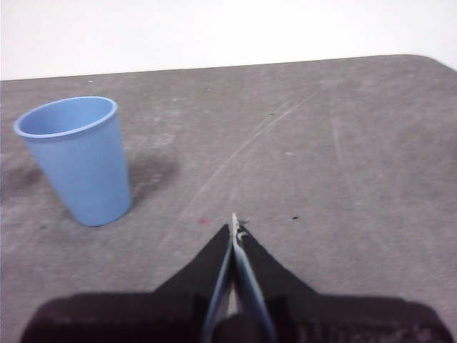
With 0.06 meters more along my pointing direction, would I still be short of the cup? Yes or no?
Yes.
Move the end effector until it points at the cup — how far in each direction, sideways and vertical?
Left: 0.126 meters, up: 0.005 meters.
